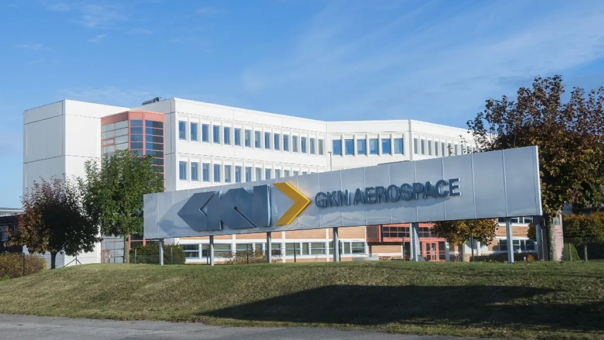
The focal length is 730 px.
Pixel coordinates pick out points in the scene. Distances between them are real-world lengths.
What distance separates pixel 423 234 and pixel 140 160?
33523mm

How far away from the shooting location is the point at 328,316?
65.5 feet

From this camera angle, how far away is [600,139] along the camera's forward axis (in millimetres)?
29266

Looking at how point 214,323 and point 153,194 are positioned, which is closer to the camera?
point 214,323

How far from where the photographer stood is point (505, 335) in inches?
607

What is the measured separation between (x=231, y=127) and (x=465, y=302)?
51.2 meters

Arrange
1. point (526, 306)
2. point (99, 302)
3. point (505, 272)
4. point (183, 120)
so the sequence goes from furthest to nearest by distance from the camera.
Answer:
point (183, 120) → point (99, 302) → point (505, 272) → point (526, 306)

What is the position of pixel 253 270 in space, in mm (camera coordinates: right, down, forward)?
(-1839, 3831, 27812)

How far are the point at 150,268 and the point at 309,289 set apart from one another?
12.0 metres

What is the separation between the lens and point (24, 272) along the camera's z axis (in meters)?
43.6

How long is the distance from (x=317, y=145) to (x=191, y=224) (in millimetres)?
40560

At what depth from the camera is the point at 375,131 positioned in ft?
260

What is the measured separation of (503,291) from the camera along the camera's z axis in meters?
18.9

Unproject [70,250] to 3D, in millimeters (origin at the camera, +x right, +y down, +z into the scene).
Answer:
(-14524, 5046, 45562)

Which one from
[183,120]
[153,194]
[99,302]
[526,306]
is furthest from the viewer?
[183,120]

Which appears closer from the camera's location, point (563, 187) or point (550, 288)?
point (550, 288)

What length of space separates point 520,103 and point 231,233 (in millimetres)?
14463

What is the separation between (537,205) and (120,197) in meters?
27.8

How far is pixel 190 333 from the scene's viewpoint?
59.9 feet

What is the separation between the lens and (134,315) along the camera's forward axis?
23.2 meters

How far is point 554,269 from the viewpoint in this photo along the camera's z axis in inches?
806

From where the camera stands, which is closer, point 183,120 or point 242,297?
point 242,297

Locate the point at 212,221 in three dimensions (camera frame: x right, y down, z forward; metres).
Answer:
(-4.45, 2.57, 36.00)
